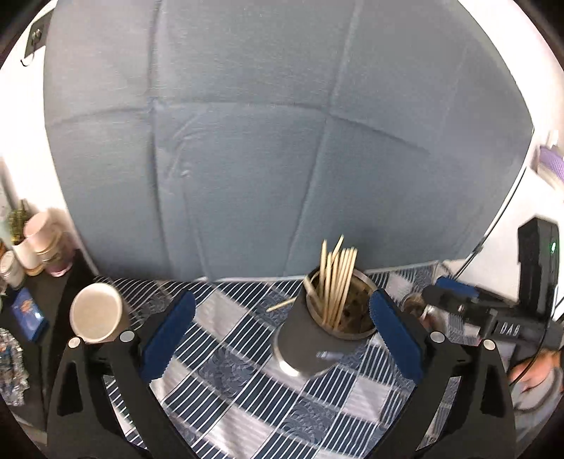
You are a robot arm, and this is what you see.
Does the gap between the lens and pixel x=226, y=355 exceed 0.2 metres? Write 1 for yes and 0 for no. 1
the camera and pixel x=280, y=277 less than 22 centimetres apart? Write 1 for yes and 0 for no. 0
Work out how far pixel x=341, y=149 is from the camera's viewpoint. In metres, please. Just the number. 0.254
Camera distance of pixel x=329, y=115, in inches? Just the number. 8.7
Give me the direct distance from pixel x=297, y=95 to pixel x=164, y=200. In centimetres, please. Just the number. 20.8
